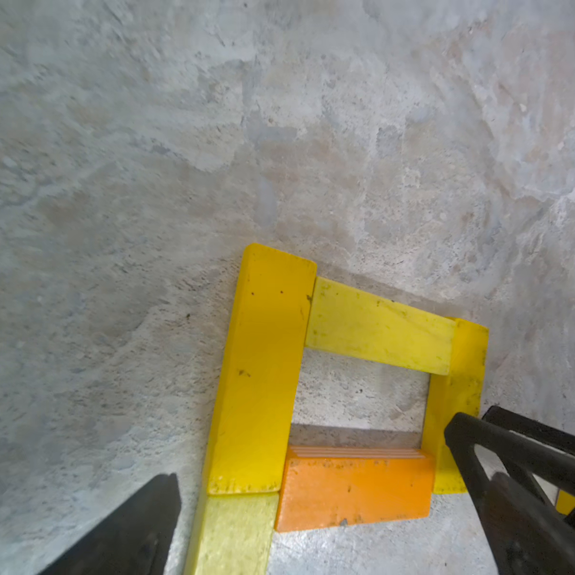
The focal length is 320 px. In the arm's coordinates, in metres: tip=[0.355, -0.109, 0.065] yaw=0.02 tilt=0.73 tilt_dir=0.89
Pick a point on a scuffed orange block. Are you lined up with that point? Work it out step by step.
Scuffed orange block: at (358, 489)
Going straight down, the gripper lands at: (284, 443)
Error right in the picture ~ 0.035 m
Error up in the picture ~ -0.026 m
Picture right, in the arm's axes = (cos(yaw), sin(yaw)) = (cos(0.02), sin(0.02)) = (1.000, 0.020)
Picture up, in the arm's axes = (-sin(yaw), cos(yaw)) = (-0.020, 1.000)
Move = error right * picture right + error up * picture up = 0.035 * (1.000, 0.020) + (-0.026) * (-0.020, 1.000) = (0.036, -0.025) m
New position = tip + move = (0.355, -0.109) + (0.036, -0.025) = (0.391, -0.134) m
Distance to move = sqrt(0.036**2 + (-0.025)**2) = 0.044 m
Lined up (within 0.02 m)? 0.044 >= 0.02, so no
